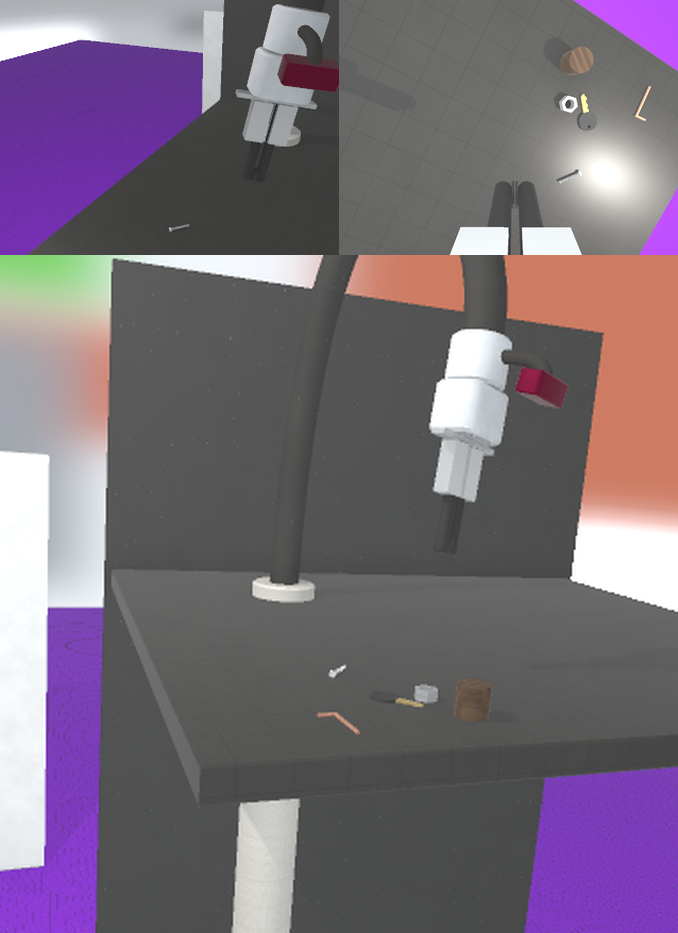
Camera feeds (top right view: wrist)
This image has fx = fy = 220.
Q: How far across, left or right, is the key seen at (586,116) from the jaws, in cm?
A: Right: 9.6 cm
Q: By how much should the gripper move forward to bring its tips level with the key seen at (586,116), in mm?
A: Roughly 138 mm
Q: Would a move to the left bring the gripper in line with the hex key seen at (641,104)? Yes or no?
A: No
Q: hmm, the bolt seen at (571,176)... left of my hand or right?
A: Right
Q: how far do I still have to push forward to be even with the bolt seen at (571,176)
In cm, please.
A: Roughly 13.1 cm
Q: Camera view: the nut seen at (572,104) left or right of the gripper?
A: Right
